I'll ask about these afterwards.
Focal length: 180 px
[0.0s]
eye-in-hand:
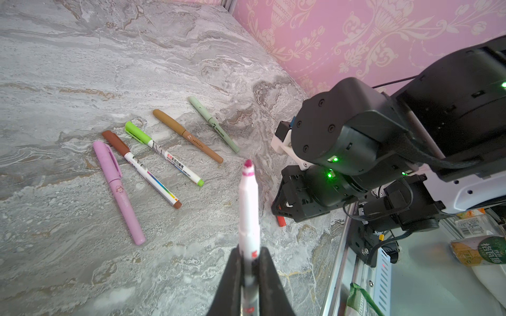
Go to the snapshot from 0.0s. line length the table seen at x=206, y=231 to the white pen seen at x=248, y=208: 20.0 cm
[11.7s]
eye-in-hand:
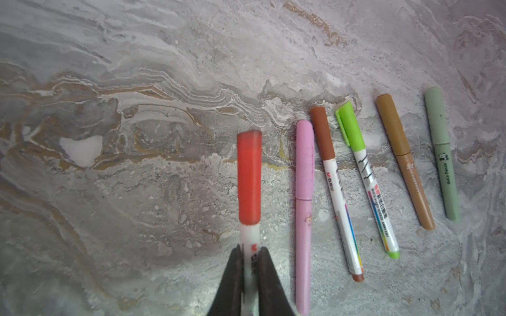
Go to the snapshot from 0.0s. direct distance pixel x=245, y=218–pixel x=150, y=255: 19.5 cm
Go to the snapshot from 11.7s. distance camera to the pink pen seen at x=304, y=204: 13.6 cm
